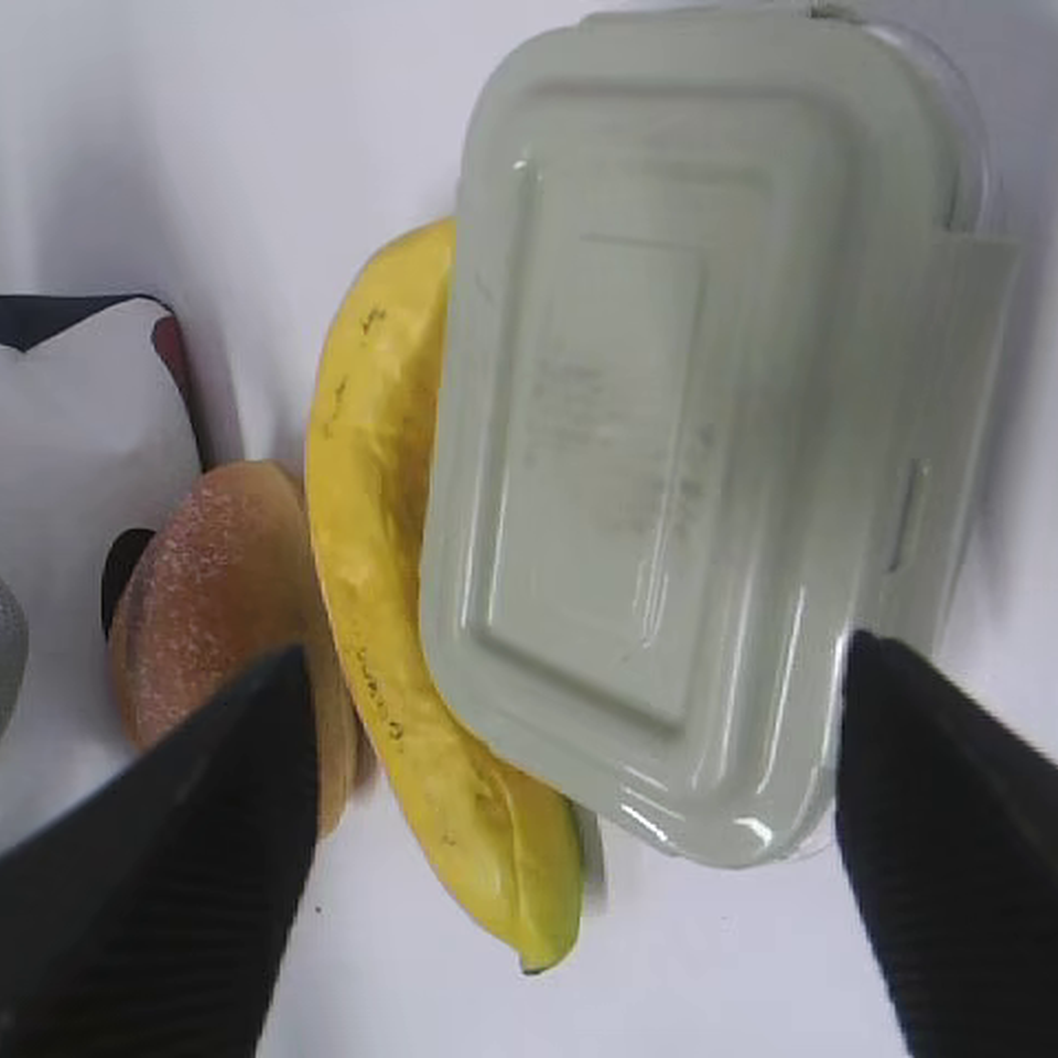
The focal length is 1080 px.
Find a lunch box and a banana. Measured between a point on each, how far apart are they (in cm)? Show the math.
Lunch box: at (691, 422), depth ≈ 17.7 cm
Banana: at (393, 598), depth ≈ 27.5 cm
Gap in the image plane ≈ 7.7 cm
Depth gap = 27.5 − 17.7 = 9.8 cm
Total distance = √(gap in the image plane² + depth gap²) = √(7.7² + 9.8²) = 12.5 cm
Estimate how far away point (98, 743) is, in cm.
32.8
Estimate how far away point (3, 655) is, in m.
0.28
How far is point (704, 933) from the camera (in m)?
0.26
